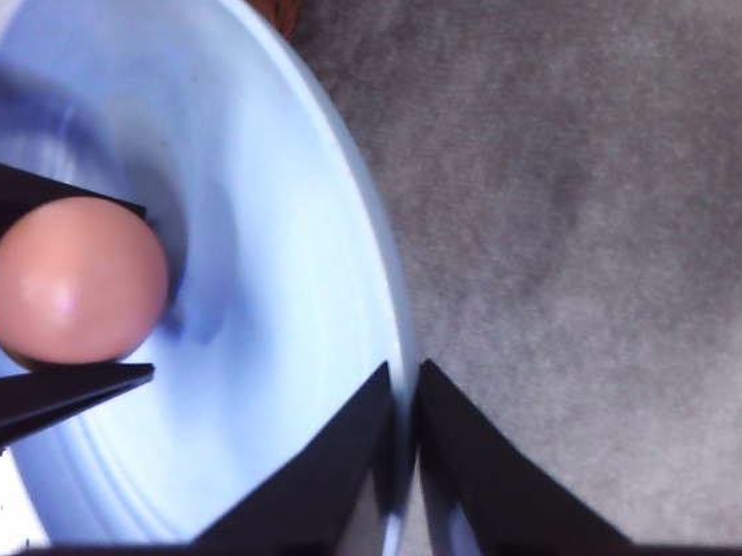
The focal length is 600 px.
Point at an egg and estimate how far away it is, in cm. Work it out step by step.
Position in the image: (77, 273)
Edges: (75, 197), (75, 362)
Span in the image = 362 - 197 = 165 px
Actual span ≈ 4.5 cm
Distance from the camera = focal length · actual span / span in the image = 600 · 4.5 / 165 = 16.4 cm
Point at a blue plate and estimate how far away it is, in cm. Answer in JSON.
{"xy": [139, 86], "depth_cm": 17.5}
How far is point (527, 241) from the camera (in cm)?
22.2
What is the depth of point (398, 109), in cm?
26.1
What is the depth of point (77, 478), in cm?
20.2
